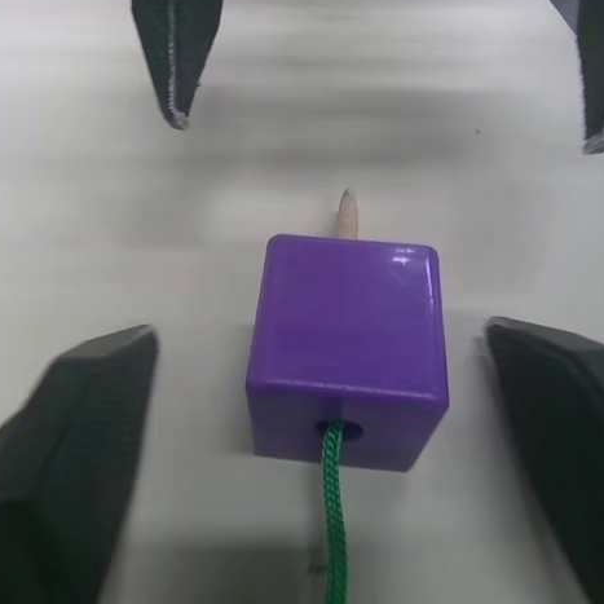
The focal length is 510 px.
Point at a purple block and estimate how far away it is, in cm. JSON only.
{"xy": [347, 348], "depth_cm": 7.7}
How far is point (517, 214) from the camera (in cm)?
12.8
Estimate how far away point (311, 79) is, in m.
0.166
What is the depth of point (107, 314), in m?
0.109
